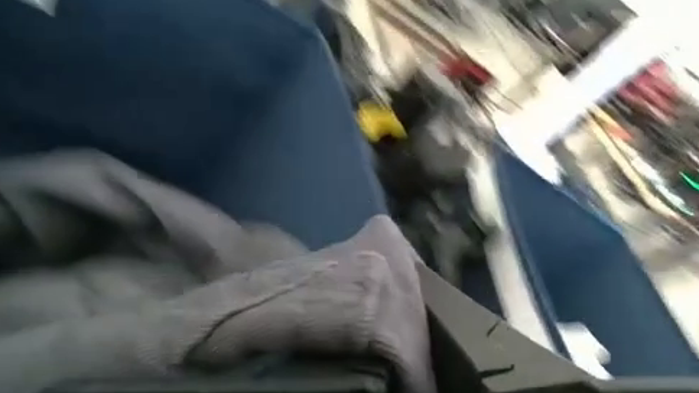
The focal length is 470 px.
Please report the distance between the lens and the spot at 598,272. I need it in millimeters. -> 612 millimeters.
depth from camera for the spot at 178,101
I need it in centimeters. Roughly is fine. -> 39 centimeters.
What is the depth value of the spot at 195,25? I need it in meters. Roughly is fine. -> 0.36 meters.
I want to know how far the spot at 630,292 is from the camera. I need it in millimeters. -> 571 millimeters.
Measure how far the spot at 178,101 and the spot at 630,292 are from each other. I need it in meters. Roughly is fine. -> 0.55 meters.
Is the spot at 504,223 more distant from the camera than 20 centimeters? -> Yes.
